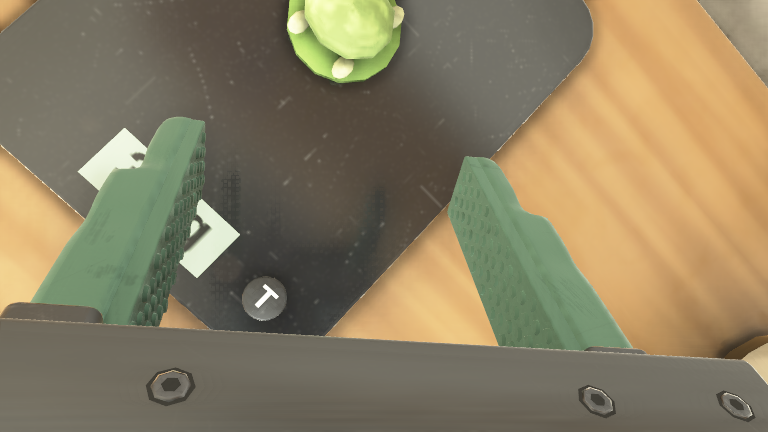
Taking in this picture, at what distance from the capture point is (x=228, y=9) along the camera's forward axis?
8.43 inches

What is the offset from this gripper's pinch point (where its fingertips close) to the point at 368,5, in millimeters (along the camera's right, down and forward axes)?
(8, -66, 50)

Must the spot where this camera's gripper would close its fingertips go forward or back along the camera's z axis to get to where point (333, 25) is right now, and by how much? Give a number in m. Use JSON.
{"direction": "forward", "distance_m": 0.049}

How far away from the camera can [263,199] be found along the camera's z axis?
21.8 centimetres

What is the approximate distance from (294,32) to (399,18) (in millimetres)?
43

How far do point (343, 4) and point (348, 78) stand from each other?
0.031 metres

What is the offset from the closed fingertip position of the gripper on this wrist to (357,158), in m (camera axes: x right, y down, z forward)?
(0.002, -0.011, 0.074)

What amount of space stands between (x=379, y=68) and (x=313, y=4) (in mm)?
38

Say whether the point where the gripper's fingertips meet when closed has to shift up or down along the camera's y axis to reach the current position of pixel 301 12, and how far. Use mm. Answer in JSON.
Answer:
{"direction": "up", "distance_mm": 67}

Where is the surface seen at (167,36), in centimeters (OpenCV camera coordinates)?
(-8.5, -7.0, 21.0)

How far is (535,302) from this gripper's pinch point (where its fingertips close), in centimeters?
7.0

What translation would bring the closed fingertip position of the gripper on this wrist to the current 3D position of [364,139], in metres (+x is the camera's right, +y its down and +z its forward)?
(0.005, -0.019, 0.075)

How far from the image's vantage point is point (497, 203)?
0.133 metres

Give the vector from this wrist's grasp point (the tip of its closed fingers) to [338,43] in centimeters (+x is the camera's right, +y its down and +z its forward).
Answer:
(-0.4, -5.3, 5.3)

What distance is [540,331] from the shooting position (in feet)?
0.335

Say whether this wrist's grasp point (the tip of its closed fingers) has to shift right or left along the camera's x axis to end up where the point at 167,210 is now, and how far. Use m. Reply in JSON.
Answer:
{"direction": "left", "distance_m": 0.028}

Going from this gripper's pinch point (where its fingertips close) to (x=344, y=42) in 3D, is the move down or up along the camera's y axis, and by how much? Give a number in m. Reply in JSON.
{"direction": "up", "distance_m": 0.053}

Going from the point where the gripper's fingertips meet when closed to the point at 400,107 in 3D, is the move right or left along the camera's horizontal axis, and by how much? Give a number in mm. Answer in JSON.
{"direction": "right", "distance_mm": 21}

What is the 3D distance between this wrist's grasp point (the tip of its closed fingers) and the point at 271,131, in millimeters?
77

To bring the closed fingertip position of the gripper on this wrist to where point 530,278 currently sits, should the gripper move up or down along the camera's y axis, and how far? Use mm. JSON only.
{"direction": "down", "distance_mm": 26}
